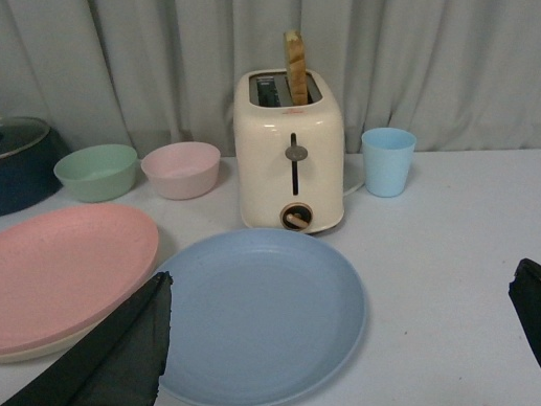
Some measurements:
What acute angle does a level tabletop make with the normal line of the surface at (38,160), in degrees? 2
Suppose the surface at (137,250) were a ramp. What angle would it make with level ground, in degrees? 26
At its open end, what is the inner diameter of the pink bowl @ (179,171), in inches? 4.3
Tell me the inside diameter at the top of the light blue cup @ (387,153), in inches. 2.8
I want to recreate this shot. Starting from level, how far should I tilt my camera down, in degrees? 34
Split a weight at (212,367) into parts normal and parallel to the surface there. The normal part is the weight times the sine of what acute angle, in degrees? 87
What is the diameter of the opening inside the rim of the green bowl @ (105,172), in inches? 4.3
